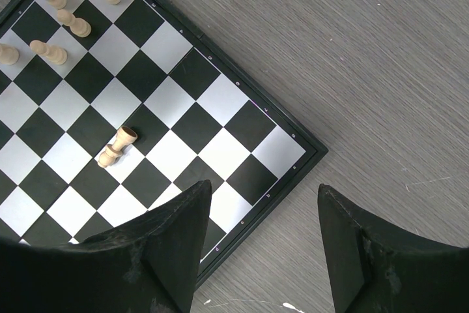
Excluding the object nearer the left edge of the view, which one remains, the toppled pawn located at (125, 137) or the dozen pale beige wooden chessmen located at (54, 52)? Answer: the toppled pawn
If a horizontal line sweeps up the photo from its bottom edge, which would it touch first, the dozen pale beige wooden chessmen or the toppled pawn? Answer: the toppled pawn
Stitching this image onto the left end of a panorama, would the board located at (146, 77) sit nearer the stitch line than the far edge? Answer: no
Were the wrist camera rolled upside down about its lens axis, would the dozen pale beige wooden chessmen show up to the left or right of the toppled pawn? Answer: right
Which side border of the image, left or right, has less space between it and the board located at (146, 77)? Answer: left
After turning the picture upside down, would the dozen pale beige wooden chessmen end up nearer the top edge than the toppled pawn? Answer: no
